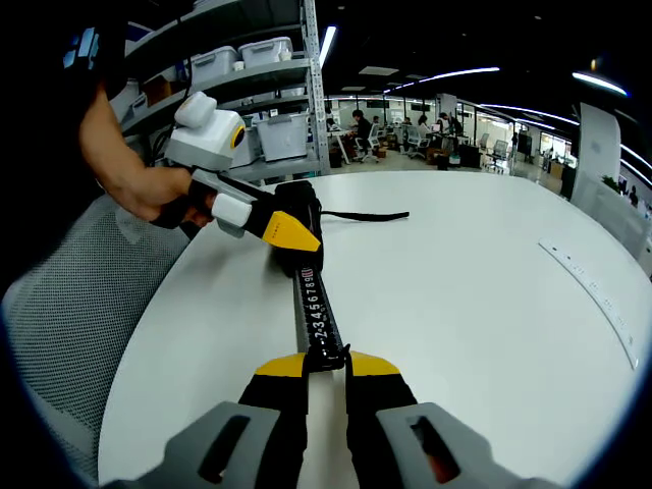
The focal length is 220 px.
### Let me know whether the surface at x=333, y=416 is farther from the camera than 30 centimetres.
Nope.

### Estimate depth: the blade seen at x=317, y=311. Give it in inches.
About 5.8 inches.

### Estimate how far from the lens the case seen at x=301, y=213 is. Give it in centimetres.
About 21.0 centimetres.

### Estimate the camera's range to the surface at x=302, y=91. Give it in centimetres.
About 167.8 centimetres.

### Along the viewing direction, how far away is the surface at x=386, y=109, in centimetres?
About 498.0 centimetres.

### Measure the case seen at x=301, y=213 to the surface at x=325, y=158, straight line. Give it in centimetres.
About 85.5 centimetres.

